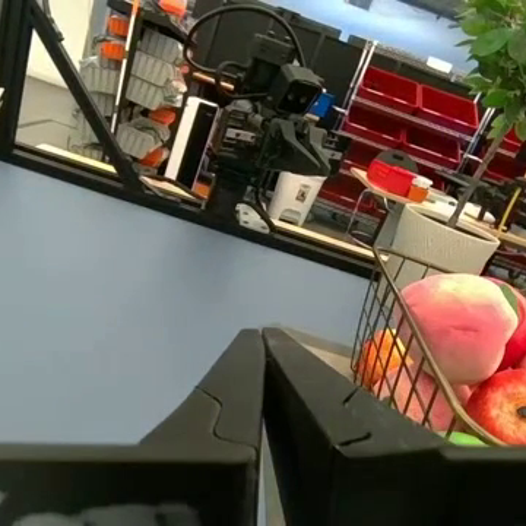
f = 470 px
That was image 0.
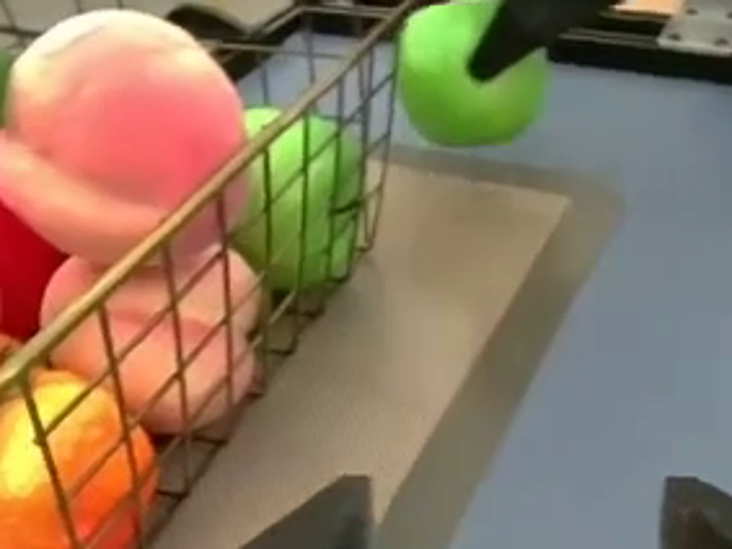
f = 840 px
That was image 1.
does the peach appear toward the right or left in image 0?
right
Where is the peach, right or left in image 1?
left
